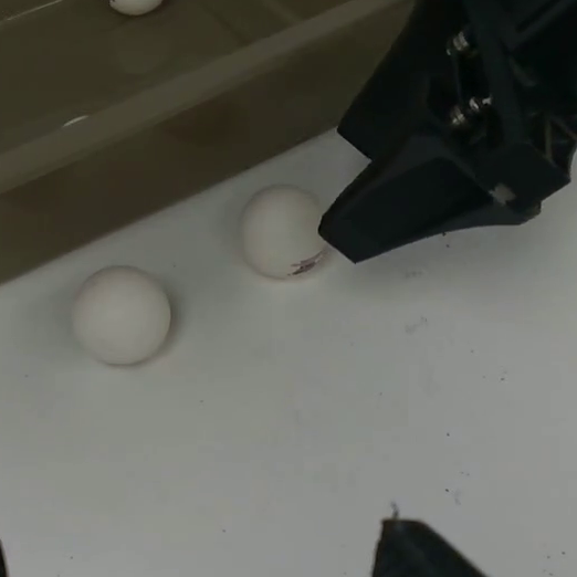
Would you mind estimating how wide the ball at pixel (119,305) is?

around 39 millimeters

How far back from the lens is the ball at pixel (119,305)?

around 384 millimeters

